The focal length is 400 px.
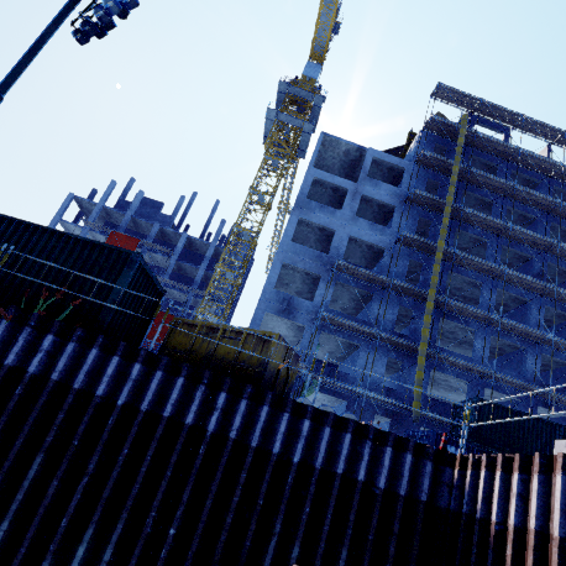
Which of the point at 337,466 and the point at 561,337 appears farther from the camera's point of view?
the point at 561,337

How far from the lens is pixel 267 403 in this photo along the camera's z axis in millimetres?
8785

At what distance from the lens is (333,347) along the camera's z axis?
99.2 ft

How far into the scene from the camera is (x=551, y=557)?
5.59m

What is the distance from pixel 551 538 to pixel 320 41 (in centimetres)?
5718

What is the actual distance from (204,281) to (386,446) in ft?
164

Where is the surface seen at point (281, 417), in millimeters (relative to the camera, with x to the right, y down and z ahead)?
(-34, 3066, 8740)

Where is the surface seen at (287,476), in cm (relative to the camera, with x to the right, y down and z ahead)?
(10, 421, 823)

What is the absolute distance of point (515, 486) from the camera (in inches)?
263

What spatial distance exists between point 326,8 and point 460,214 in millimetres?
32443

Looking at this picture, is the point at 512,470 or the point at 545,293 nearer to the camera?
the point at 512,470

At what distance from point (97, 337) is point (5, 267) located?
4.02m

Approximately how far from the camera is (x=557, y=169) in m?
34.1

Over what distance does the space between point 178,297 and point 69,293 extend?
4423 cm

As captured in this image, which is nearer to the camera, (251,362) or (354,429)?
(354,429)

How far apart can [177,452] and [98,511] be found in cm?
177

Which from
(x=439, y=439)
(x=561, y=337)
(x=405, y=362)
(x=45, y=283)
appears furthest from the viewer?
(x=561, y=337)

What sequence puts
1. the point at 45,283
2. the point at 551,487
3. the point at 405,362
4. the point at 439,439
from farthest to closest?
the point at 405,362
the point at 439,439
the point at 45,283
the point at 551,487

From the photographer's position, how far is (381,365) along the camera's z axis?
1026 inches

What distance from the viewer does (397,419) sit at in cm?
2467

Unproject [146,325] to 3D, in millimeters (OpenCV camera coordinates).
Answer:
(-4269, 1387, 12485)

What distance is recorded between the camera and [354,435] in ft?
28.9

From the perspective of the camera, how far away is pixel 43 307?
10.1 meters
